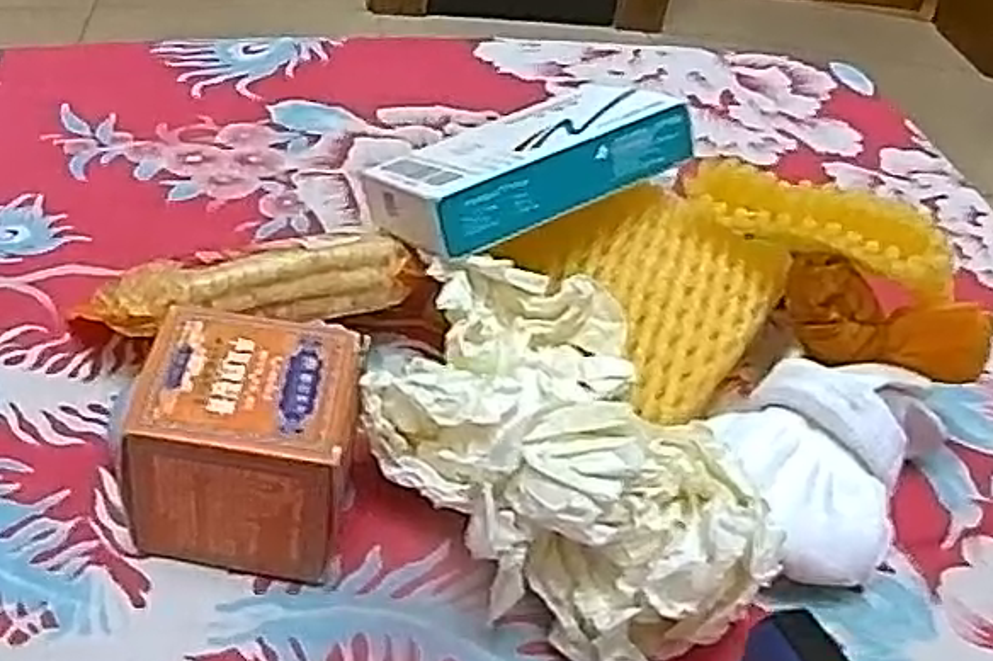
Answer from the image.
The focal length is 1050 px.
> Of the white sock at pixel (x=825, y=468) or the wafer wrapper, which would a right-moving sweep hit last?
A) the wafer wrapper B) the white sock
B
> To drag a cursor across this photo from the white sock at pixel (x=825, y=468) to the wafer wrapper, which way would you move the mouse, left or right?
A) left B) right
A
